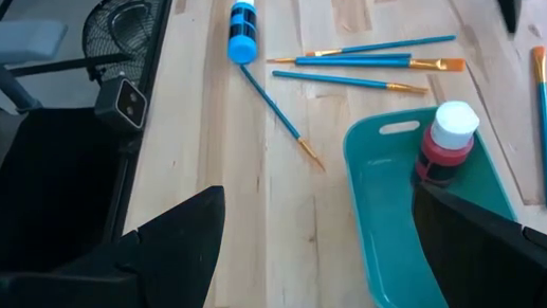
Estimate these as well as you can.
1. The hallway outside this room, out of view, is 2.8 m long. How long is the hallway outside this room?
2.8 m
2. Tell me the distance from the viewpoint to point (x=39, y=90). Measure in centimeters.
178.5 cm
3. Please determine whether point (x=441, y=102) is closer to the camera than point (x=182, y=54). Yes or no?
Yes
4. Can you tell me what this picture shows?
A wooden tabletop with several blue-handled paintbrushes, a blue paint bottle, and a teal tray holding a red bottle with a white cap, seen between two black gripper fingers.
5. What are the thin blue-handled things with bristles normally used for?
Painting
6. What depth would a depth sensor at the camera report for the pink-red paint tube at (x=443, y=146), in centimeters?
22.4 cm
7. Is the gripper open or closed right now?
Open
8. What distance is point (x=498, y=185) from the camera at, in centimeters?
23.2 cm
